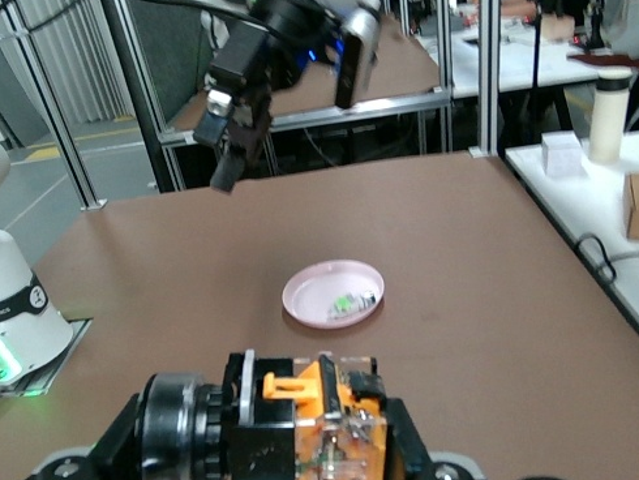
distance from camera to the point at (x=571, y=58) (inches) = 85.4
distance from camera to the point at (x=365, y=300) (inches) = 35.0
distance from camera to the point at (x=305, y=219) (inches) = 47.6
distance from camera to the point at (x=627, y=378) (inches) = 26.8
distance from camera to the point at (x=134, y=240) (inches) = 49.0
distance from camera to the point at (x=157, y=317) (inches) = 37.5
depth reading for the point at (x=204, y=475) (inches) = 5.1
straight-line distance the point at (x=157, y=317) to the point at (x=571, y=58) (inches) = 81.4
